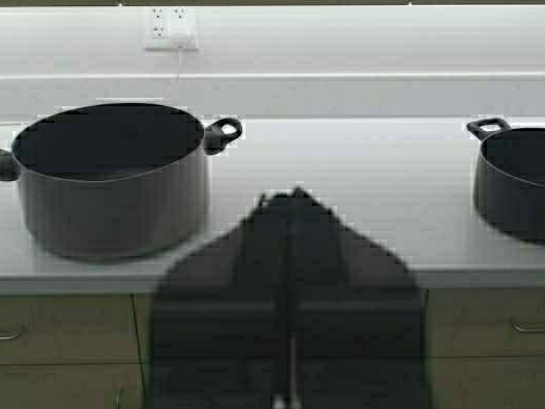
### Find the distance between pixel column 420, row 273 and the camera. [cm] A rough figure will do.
around 85 cm

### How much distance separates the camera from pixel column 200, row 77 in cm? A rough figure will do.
around 124 cm

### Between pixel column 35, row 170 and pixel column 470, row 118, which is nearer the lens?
pixel column 35, row 170

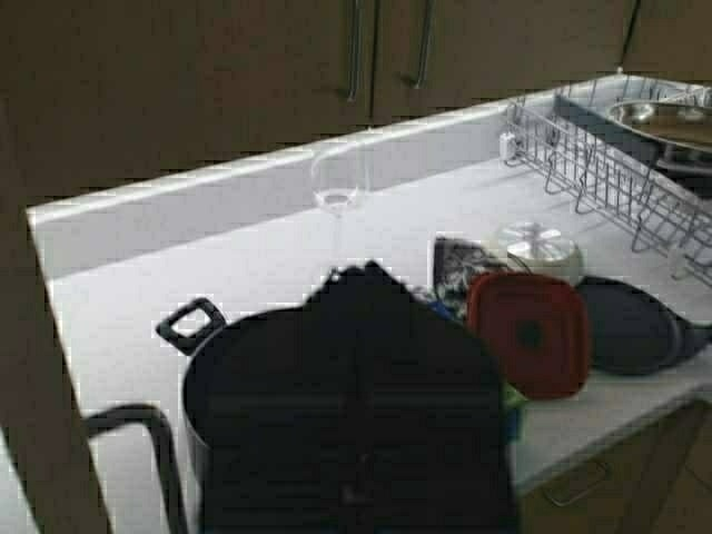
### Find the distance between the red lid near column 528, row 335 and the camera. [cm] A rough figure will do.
around 87 cm

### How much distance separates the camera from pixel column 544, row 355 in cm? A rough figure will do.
around 86 cm

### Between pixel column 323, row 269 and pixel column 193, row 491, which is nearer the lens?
pixel column 193, row 491

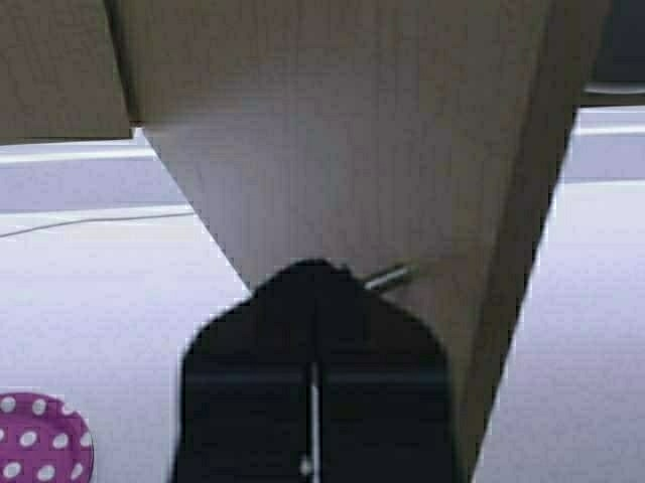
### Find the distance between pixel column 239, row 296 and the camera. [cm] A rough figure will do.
around 84 cm

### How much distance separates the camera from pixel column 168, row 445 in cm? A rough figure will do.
around 68 cm

